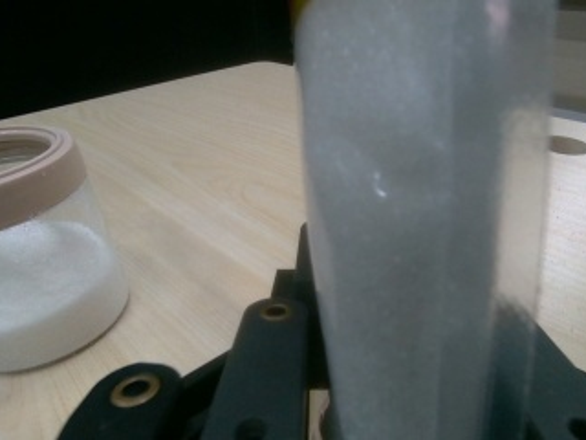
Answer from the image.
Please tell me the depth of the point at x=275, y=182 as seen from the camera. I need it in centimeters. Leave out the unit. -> 33.4
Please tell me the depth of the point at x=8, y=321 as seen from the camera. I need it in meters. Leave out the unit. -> 0.179
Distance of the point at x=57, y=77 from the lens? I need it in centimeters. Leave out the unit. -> 59.2
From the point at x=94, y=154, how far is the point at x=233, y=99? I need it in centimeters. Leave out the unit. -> 19.2
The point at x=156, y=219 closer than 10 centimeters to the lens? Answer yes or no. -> no
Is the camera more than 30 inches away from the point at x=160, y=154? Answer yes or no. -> no
